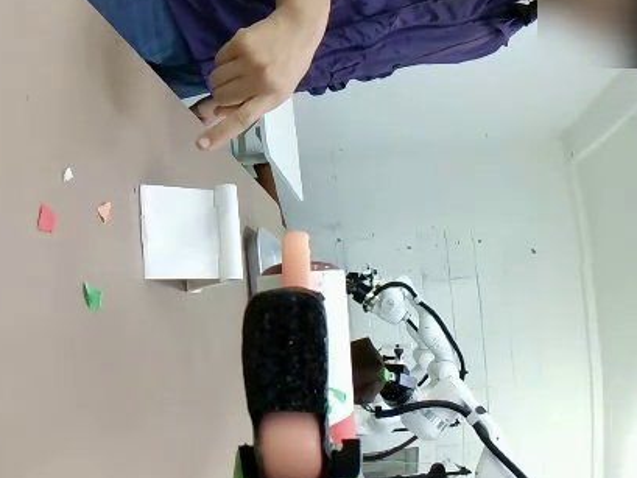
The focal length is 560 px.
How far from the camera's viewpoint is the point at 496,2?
829 millimetres

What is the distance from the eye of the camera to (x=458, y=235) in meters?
3.888

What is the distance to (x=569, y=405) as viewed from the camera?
357.9 centimetres

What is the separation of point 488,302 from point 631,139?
58.13 inches

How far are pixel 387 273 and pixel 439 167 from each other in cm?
85.6

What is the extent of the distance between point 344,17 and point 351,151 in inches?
129.48

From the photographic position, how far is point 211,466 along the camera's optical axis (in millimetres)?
685

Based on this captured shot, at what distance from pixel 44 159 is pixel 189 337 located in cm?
33.4

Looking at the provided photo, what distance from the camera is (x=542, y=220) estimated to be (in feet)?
12.641

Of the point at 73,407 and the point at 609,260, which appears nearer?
the point at 73,407

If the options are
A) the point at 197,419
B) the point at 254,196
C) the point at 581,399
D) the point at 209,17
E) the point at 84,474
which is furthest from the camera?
the point at 581,399

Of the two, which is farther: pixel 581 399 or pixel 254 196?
pixel 581 399

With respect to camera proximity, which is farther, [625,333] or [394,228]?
[394,228]

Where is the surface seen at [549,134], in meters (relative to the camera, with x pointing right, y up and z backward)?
(1.708, 0.789, -3.912)

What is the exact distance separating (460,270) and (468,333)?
44.1 cm

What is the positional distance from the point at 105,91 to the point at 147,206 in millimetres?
130

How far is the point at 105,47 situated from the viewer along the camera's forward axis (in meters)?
0.519

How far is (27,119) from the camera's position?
376 millimetres

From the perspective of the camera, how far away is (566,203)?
3.860m

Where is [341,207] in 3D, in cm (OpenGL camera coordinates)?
(16.9, 22.3, -402.1)

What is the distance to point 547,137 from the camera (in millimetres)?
3932

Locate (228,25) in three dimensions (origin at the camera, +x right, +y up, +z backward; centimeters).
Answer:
(-13.0, 32.8, -81.4)

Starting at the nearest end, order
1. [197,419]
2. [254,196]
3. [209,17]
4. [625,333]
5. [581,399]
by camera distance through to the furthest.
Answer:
1. [197,419]
2. [209,17]
3. [254,196]
4. [625,333]
5. [581,399]
